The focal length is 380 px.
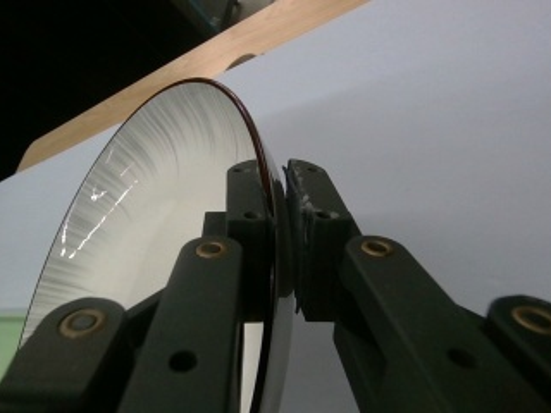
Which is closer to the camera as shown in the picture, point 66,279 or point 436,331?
point 436,331

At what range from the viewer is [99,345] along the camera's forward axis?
5.2 centimetres

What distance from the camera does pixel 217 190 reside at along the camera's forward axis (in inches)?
6.71

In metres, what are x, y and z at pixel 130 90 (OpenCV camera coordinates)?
(-0.201, -0.161, 0.504)

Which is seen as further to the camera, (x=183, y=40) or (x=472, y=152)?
(x=183, y=40)

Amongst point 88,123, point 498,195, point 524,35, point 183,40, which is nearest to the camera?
point 498,195

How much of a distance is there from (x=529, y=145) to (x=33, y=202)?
54.6 centimetres

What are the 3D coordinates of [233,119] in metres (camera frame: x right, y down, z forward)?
(-0.018, -0.036, 0.155)

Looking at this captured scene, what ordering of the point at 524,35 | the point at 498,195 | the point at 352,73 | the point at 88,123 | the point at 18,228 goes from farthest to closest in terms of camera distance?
the point at 88,123
the point at 18,228
the point at 352,73
the point at 524,35
the point at 498,195

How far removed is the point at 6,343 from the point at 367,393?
407 mm

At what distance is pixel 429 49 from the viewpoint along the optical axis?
21.4cm

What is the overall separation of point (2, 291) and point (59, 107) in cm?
84.5

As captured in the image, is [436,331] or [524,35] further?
[524,35]

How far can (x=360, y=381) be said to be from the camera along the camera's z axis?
73mm

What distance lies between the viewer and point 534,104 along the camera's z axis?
0.556 feet

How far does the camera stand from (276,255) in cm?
8.6

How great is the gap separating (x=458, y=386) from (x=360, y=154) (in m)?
0.172

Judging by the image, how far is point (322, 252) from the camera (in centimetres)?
8.2

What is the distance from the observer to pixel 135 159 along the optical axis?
191 millimetres

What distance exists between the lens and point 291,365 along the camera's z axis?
0.175m

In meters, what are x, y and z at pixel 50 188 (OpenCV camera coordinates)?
(-0.294, -0.024, 0.471)

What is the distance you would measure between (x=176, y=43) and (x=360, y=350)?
141.5 centimetres

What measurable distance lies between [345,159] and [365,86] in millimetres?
51
